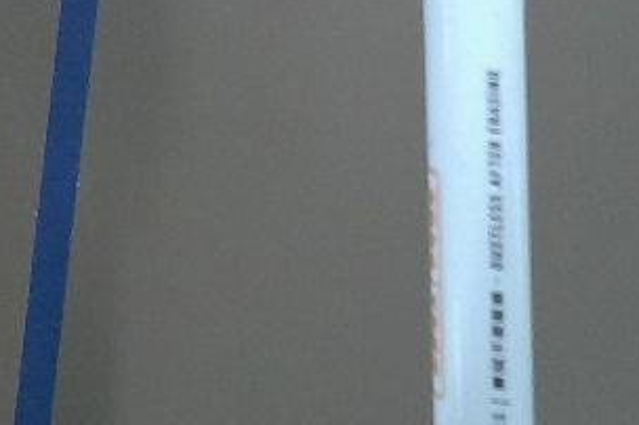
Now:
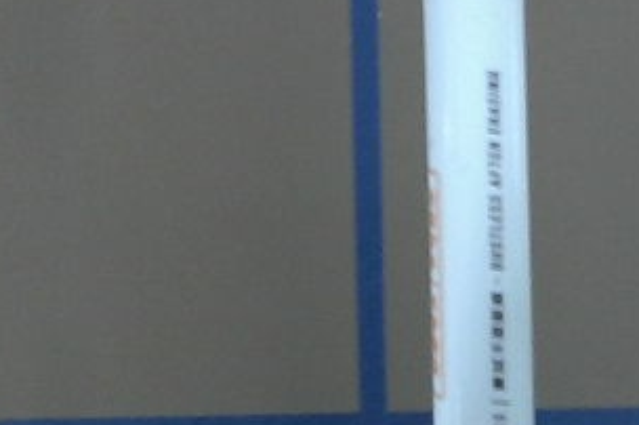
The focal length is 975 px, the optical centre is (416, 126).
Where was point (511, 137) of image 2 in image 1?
moved
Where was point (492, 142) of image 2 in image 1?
moved
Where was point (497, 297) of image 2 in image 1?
moved
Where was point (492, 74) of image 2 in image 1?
moved
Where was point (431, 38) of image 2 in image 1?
moved
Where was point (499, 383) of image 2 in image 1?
moved
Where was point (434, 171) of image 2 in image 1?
moved
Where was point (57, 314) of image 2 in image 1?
out of view
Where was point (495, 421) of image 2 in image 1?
moved
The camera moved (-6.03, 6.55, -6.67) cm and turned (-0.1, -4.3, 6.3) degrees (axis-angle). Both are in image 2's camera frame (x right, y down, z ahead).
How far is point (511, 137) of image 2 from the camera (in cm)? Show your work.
Match in image 1: it moved, so can't triangulate
Depth ≈ 14.0 cm
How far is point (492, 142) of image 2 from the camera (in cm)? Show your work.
Match in image 1: it moved, so can't triangulate
Depth ≈ 13.9 cm
